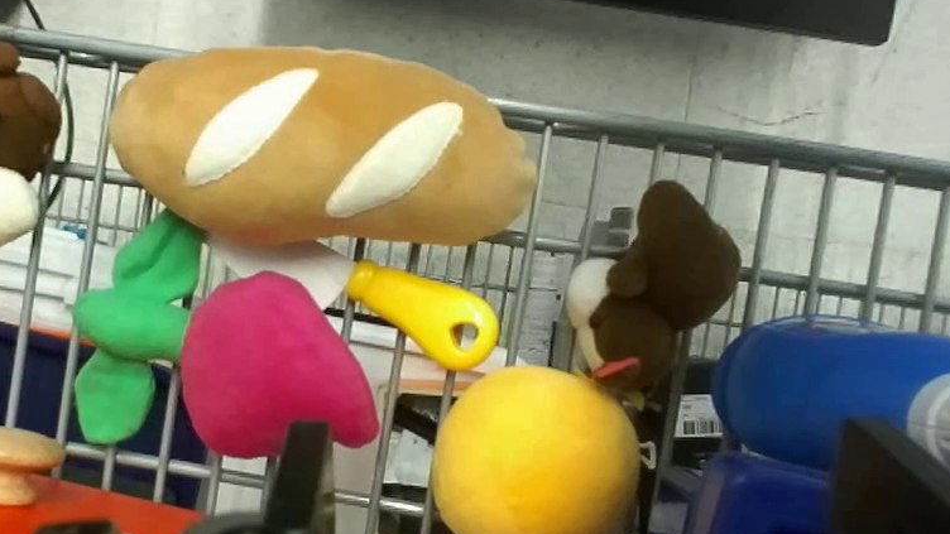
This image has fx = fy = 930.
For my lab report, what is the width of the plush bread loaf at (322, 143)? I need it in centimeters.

5.9 centimeters.

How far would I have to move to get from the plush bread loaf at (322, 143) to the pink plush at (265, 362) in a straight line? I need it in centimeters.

7.2 centimeters.

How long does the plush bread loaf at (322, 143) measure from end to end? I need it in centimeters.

13.6 centimeters.

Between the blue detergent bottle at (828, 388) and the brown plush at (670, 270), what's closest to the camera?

The blue detergent bottle.

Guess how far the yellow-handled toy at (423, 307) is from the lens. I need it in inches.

12.7 inches.

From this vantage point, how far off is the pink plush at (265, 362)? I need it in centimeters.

30.0 centimeters.

